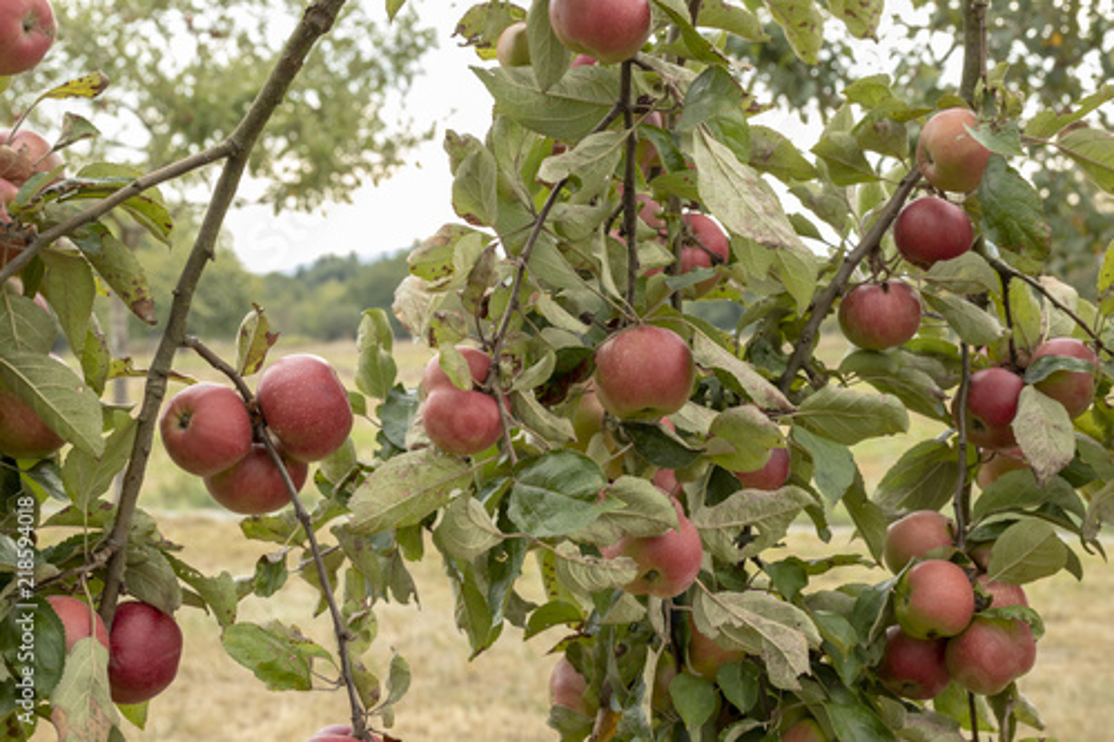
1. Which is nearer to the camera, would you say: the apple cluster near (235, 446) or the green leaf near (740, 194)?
The green leaf
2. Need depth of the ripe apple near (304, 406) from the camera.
111.9 cm
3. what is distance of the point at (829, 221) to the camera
134.9 cm
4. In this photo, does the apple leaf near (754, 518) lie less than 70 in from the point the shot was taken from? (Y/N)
Y
